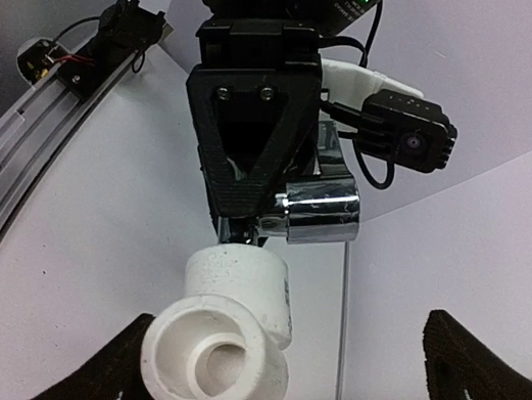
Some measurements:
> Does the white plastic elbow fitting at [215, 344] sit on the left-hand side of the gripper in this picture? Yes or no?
Yes
